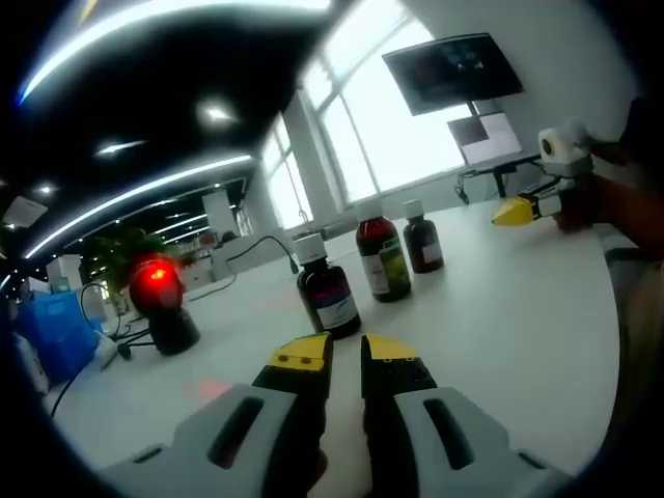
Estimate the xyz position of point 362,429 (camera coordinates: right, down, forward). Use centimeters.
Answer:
(1.4, 10.1, 9.3)

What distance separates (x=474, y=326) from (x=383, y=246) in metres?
0.124

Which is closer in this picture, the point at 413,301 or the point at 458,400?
the point at 458,400

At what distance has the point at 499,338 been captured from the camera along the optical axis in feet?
0.389

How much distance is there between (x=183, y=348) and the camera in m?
0.249

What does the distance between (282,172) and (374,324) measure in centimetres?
330.7

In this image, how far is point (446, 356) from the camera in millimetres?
130

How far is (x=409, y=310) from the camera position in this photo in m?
0.216

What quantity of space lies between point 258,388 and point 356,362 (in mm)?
111

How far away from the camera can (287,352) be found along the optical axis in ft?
0.324

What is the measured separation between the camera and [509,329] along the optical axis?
120mm

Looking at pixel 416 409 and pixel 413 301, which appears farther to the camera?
pixel 413 301

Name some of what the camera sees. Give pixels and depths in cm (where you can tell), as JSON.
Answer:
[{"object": "red light", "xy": [156, 296]}, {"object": "white table", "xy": [498, 332], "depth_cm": 12.5}, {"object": "blue box", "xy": [52, 332]}, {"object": "monitor", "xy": [451, 71]}]

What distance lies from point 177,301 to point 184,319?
3.0 centimetres

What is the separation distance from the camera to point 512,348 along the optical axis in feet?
0.341

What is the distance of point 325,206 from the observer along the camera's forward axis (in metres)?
2.483

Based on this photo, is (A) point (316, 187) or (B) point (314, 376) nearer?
(B) point (314, 376)

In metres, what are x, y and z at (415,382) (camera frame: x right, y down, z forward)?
(0.030, 0.051, 0.069)
